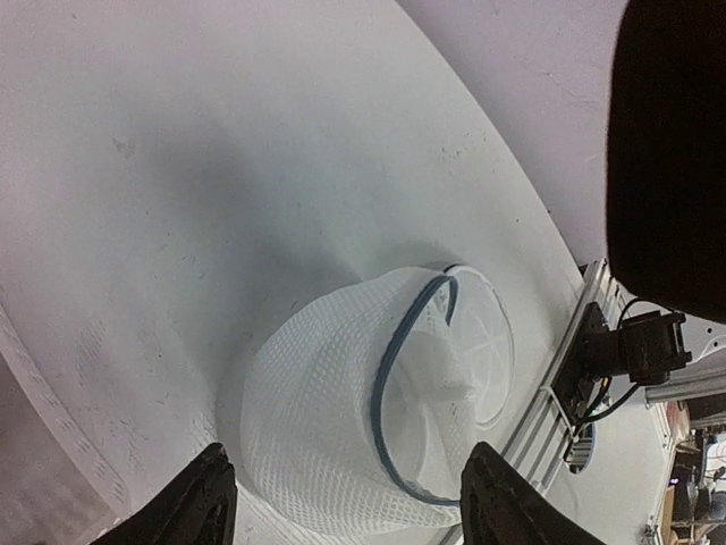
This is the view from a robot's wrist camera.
Prompt: Tell me how far into the scene the point at <547, 279> sits, measured from the camera. Report lengths in cm.
Response: ~48.8cm

Prompt: Tell me how far into the scene the point at <555, 144> sits, measured from the camera. Report lengths in cm.
Response: ~52.2cm

Prompt: Tell me how far into the scene the point at <119, 260> sits, measured from the camera. Report lengths in cm.
Response: ~22.9cm

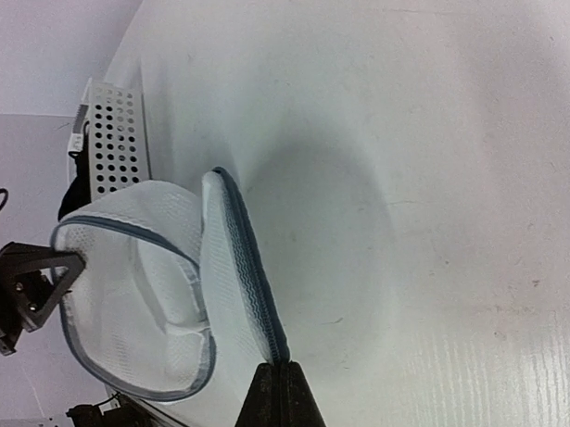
Prompt: Tell me how far into the scene the point at <518, 164> sits, measured from the camera. Report lengths in cm.
Response: ~11.5cm

Prompt: Tell me how far into the scene the point at <444, 391> sits, measured from the camera. Report lengths in cm.
Response: ~13.9cm

Prompt: Tell me how far into the scene the point at <258, 137> sits, measured from the camera. Report lengths in cm.
Response: ~23.5cm

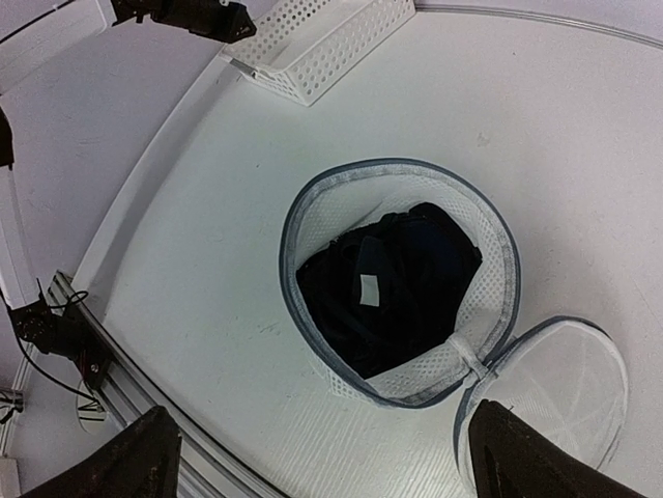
Prompt: Tell me how far into the scene the point at <258, 261> sits, measured from the camera. Report lengths in cm.
Response: ~41.8cm

Prompt: Tell me how far into the scene the point at <627, 159> sits, measured from the camera. Report lengths in cm.
Response: ~28.1cm

Prompt: Tell me how far into the scene the point at <556, 277> sits, measured from the camera. Report lengths in cm.
Response: ~27.8cm

